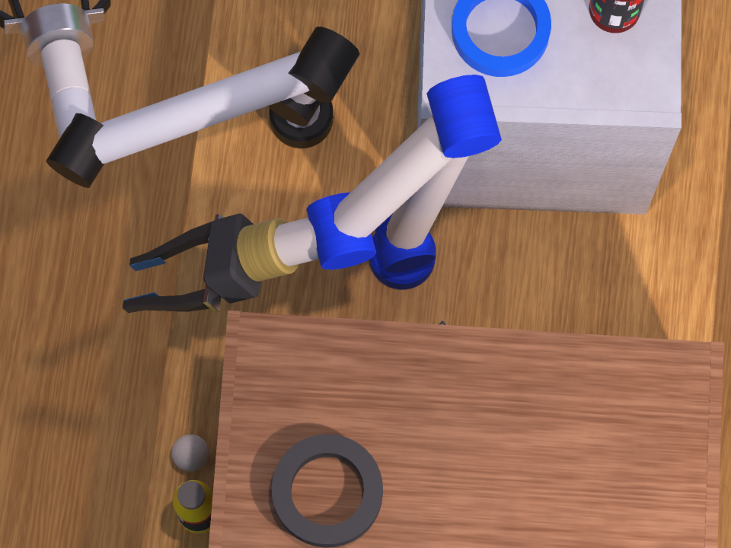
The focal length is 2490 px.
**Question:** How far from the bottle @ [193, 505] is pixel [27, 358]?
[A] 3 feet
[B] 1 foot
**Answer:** [A] 3 feet

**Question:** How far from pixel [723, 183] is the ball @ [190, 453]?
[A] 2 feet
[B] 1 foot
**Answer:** [A] 2 feet

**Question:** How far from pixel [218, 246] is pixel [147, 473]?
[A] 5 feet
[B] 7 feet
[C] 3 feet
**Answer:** [C] 3 feet

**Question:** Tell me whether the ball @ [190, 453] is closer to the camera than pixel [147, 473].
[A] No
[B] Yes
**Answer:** [B] Yes

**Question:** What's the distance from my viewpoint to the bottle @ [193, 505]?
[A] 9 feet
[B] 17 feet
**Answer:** [A] 9 feet

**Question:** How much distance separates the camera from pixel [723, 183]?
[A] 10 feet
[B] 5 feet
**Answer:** [A] 10 feet

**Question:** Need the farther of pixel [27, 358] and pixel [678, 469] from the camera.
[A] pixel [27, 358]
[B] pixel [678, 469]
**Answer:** [A] pixel [27, 358]

